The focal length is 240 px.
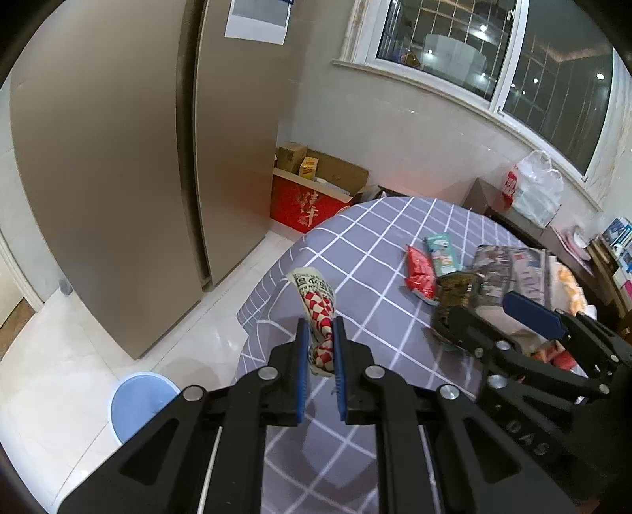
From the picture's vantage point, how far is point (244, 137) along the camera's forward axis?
0.707 meters

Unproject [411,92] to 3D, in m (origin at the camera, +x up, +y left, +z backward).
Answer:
(0.767, -0.421, -0.830)

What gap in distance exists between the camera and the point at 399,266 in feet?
0.742

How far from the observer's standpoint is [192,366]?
0.722m

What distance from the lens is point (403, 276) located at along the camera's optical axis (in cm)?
21.7

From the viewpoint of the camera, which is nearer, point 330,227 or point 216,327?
point 330,227

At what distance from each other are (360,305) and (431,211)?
0.225m

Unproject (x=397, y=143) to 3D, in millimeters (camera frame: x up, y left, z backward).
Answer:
(575, -379, -1017)

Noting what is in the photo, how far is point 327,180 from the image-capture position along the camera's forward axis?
1.287m

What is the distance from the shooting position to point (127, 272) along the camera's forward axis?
509mm

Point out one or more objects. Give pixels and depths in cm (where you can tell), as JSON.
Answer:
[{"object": "blue bin", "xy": [138, 403], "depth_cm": 47.1}, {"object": "night-dark window", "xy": [494, 51]}, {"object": "red-and-white checked wrapper", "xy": [318, 316], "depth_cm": 12.3}]

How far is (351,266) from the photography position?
0.212m

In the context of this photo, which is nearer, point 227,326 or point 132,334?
point 132,334

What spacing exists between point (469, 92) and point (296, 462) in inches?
53.71

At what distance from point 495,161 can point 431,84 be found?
0.456 metres

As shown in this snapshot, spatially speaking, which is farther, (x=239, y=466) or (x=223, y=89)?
(x=223, y=89)

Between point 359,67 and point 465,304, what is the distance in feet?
3.806

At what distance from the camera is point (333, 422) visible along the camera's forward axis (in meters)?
0.119
